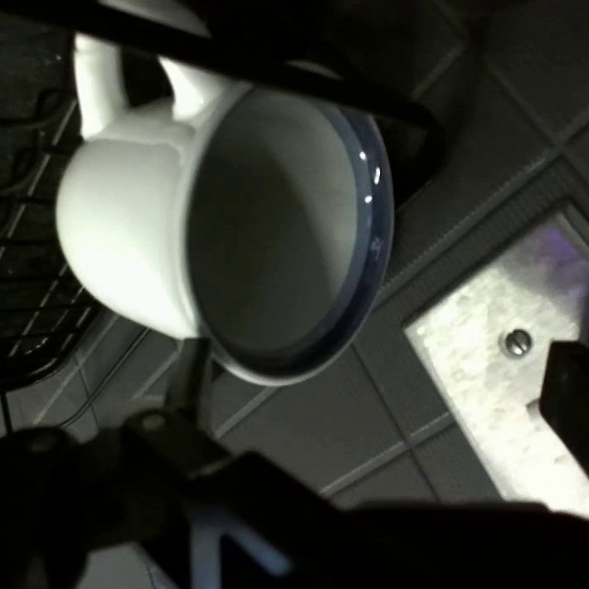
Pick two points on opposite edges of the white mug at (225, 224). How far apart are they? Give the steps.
Actual size ~ 11.2 cm
Endpoints: (63, 179), (384, 269)
Size in pixels = sqrt((384 - 63)**2 + (269 - 179)**2) = 333 px
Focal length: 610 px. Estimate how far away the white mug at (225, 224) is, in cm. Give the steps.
Depth = focal length * actual size / size in pixels = 610 * 11.2 / 333 = 20.5 cm
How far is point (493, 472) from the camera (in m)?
0.188
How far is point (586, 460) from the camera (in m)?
0.138
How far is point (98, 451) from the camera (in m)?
0.111
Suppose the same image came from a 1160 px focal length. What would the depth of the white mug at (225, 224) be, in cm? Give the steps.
Depth = focal length * actual size / size in pixels = 1160 * 11.2 / 333 = 39.0 cm
